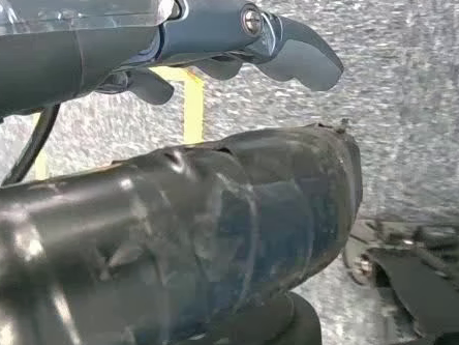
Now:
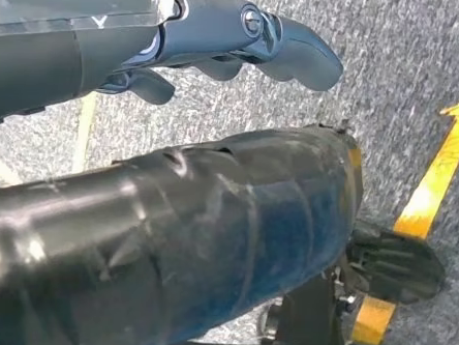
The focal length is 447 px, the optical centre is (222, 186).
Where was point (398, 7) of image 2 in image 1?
out of view
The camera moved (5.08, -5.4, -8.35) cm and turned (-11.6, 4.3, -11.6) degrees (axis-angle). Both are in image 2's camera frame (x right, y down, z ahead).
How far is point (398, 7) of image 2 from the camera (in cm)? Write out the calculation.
Same point in image 1: out of view, so can't triangulate
Estimated depth ≈ 24.4 cm
